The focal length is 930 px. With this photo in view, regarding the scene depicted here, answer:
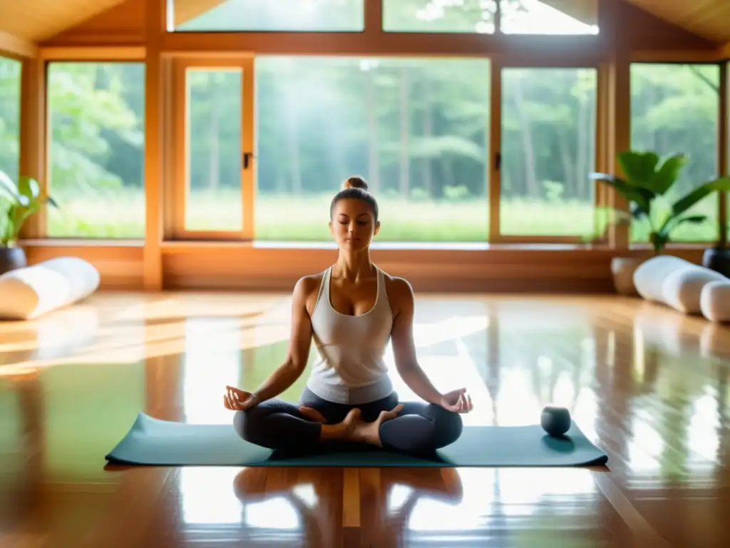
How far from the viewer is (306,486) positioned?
7.82 feet

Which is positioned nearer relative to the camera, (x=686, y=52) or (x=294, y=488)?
(x=294, y=488)

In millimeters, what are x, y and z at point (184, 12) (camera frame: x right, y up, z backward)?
(-1455, 2103, -7523)

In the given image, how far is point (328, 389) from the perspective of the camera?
2.71 m

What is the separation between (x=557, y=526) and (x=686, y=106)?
253 inches

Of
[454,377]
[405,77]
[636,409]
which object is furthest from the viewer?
[405,77]

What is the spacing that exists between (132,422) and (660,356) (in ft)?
8.47

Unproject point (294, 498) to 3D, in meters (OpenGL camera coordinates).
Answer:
(-0.17, -0.55, -2.29)

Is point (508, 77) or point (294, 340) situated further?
point (508, 77)

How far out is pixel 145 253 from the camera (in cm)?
746

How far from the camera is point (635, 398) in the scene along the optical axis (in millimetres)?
3520

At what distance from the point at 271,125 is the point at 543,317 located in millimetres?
3224

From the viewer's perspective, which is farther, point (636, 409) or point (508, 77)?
point (508, 77)

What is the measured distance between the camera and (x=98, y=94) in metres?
7.79

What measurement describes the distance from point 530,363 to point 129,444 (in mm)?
2087

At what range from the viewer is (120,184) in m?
7.86

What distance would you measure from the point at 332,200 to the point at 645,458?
3.83 feet

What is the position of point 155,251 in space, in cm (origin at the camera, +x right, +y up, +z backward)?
(-167, 18, -745)

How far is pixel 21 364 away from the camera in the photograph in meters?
4.15

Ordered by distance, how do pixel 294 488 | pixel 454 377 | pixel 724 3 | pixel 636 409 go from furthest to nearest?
pixel 724 3 → pixel 454 377 → pixel 636 409 → pixel 294 488

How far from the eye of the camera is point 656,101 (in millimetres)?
7754

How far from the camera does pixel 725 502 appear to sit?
2.29 metres

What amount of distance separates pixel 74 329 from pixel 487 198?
3775 mm
